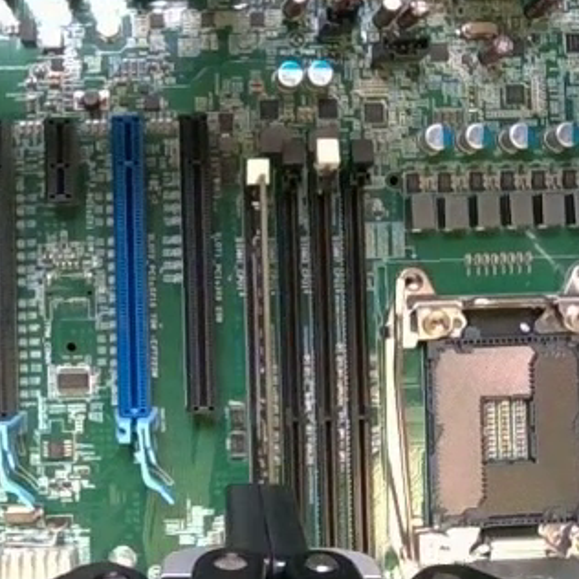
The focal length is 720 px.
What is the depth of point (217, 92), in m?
0.229
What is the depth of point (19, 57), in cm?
22.7
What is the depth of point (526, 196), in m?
0.223
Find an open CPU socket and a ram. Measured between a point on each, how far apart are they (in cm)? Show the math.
Open CPU socket: at (508, 422), depth ≈ 22.7 cm
Ram: at (261, 323), depth ≈ 22.5 cm
Offset in the image plane ≈ 8.5 cm
Depth offset = 22.7 - 22.5 = 0.2 cm
Straight-line distance = √(offset in the image plane² + depth offset²) = √(8.5² + 0.2²) = 8.5 cm
